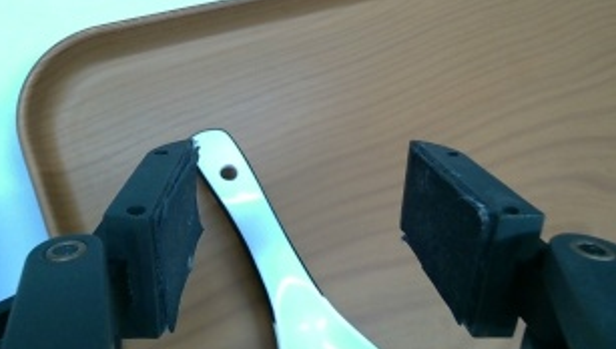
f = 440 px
Operator: Where in the image can you see the tray? If it isn't there, say 'skip'.
Robot: x=490, y=63
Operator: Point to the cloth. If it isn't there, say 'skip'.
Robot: skip
